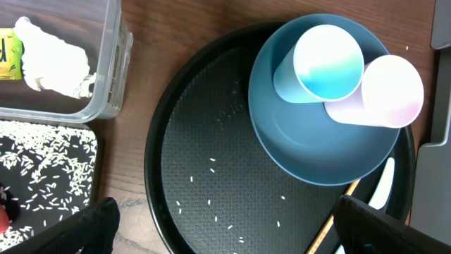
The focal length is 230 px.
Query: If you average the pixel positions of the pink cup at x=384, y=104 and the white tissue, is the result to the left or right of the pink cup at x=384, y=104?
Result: left
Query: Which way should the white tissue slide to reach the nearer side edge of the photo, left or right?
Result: left
